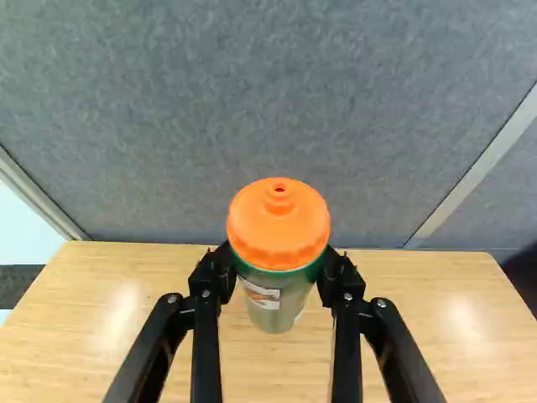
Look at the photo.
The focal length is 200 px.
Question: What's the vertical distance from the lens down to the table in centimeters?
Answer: Roughly 42.1 centimeters.

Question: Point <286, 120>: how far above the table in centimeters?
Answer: Roughly 29.2 centimeters.

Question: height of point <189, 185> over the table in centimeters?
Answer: Roughly 16.3 centimeters.

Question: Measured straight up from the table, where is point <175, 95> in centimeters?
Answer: Roughly 32.2 centimeters.

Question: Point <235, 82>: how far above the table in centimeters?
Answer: Roughly 33.9 centimeters.

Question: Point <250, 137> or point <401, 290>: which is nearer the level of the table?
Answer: Point <401, 290>.

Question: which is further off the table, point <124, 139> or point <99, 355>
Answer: Point <124, 139>.

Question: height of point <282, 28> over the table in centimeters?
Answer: Roughly 39.5 centimeters.

